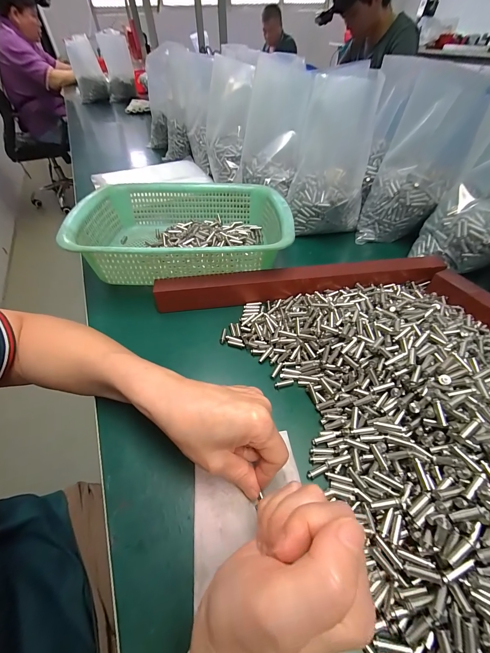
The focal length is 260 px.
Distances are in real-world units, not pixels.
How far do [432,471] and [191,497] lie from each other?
0.185 m

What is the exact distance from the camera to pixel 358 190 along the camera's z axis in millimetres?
430

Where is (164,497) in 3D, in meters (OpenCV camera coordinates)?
(-0.066, 0.139, 0.212)

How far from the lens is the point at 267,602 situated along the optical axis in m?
0.102

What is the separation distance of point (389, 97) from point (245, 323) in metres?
0.447

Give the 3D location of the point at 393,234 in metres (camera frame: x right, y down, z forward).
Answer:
(0.263, -0.162, 0.461)

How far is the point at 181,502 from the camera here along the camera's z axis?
0.210m

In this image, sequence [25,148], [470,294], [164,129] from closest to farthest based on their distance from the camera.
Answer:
[470,294]
[164,129]
[25,148]

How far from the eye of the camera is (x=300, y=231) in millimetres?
477

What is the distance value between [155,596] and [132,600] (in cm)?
1.5

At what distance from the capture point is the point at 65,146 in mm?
1945

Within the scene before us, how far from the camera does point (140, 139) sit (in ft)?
4.146

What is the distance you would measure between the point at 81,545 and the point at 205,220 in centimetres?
50.5

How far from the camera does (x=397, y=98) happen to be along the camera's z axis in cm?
41.7

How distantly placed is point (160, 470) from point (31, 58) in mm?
2426

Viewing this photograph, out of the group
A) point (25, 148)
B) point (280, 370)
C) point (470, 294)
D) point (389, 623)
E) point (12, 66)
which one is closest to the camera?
point (389, 623)

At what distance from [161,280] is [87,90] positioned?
60.92 inches

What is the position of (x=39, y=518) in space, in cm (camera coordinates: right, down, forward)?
(-23.4, 21.9, 29.7)

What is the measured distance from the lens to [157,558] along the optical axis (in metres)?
0.188

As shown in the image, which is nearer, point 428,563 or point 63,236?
point 428,563

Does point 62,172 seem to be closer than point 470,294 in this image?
No

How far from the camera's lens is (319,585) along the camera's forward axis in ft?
0.322
